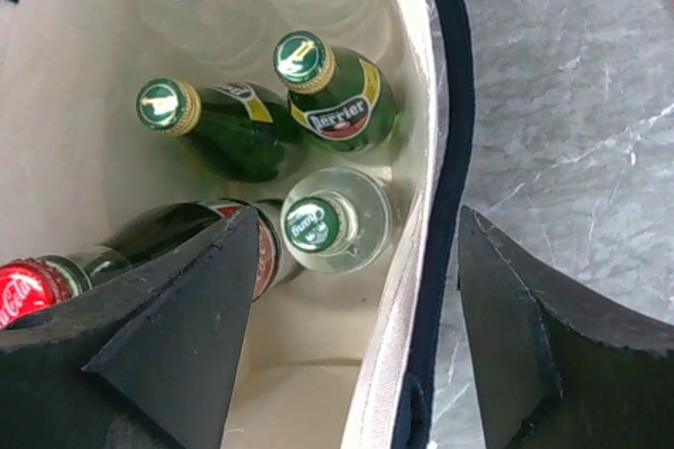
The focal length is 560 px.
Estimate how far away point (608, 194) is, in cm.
41.7
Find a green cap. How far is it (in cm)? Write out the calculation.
Pixel: (312, 220)
Edge pixels: (285, 225), (340, 225)
Size in the image = 340 - 285 = 55 px
True size ~ 2.7 cm
Distance = focal length * true size / size in the image = 560 * 2.7 / 55 = 27.5 cm
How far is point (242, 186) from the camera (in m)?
0.406
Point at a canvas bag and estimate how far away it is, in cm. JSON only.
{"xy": [41, 165], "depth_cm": 24.6}
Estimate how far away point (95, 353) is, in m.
0.065
